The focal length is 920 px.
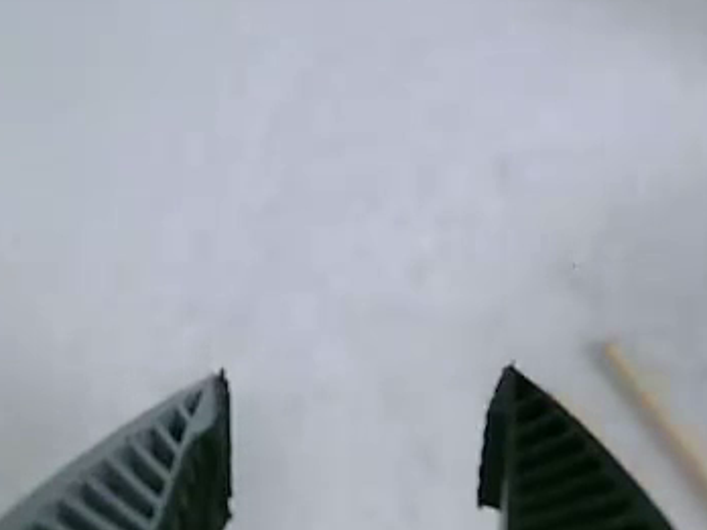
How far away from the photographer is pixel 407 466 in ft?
0.677

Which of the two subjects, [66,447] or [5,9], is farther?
[5,9]

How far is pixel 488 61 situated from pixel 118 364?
135 mm

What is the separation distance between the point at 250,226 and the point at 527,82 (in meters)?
0.088

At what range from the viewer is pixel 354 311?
0.748 feet

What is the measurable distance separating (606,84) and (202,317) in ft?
0.420

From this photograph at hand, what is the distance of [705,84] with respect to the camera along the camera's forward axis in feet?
0.836

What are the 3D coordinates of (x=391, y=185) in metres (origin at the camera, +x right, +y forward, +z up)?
(0.010, 0.247, 0.021)

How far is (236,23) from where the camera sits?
287mm

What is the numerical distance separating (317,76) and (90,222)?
80mm

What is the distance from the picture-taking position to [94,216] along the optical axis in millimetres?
252

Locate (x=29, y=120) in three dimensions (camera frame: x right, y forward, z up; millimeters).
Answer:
(-100, 275, 44)

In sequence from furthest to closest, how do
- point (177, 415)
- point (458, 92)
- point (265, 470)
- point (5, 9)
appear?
point (5, 9)
point (458, 92)
point (265, 470)
point (177, 415)

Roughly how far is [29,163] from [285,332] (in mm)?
100

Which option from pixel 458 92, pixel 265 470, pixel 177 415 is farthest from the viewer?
pixel 458 92

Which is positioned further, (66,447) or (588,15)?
(588,15)

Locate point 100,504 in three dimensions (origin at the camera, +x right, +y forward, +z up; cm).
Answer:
(-2.8, 10.1, -2.6)

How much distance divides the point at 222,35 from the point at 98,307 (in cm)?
10.0

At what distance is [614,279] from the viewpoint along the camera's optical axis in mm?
226

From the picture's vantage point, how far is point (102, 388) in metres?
0.223

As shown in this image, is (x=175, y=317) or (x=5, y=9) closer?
(x=175, y=317)

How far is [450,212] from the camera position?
241 mm

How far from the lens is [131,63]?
28.3 centimetres
